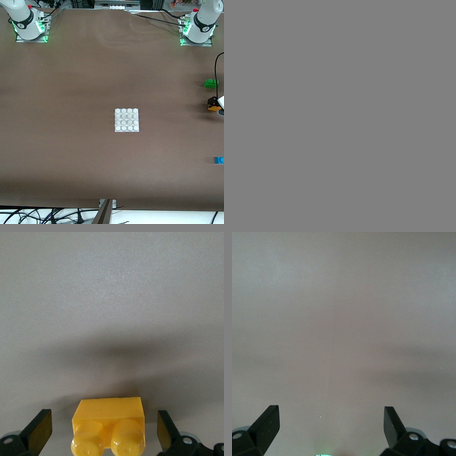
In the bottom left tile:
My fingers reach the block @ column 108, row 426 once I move 0.4 centimetres right, 0.4 centimetres down and 1.2 centimetres back.
